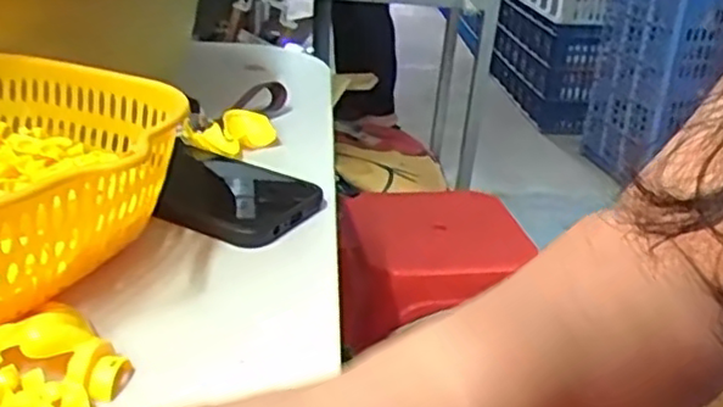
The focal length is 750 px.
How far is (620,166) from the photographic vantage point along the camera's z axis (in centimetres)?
237.3

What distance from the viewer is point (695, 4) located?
88.39 inches

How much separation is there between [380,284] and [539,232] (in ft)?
4.106

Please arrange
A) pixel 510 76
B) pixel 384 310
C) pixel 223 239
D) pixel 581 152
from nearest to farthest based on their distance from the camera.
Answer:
1. pixel 223 239
2. pixel 384 310
3. pixel 581 152
4. pixel 510 76

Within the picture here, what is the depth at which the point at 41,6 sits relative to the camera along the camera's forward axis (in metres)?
0.463

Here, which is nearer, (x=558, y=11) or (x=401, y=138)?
(x=401, y=138)

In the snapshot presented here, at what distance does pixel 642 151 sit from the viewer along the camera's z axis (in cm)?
228.1

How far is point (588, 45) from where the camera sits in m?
2.472

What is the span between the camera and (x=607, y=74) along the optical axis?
238.9cm

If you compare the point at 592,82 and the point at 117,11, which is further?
the point at 592,82

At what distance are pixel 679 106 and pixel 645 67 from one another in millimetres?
178

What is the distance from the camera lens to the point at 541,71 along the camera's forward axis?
2628 millimetres

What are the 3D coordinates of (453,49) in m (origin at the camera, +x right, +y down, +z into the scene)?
(0.249, -0.418, 2.030)

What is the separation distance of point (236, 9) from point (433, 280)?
771 millimetres

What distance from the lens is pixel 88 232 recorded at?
351mm

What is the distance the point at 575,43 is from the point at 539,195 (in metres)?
0.613

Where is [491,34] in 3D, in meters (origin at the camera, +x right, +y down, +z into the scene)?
(0.276, -0.359, 1.592)

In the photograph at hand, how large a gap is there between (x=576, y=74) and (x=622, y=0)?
0.324m

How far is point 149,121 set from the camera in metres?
0.435

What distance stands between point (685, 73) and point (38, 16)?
2227 mm

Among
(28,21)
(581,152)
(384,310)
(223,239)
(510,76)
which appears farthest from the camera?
(510,76)

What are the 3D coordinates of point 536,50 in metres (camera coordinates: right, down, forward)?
(0.619, -0.541, 2.650)

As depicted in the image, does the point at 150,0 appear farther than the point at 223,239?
Yes
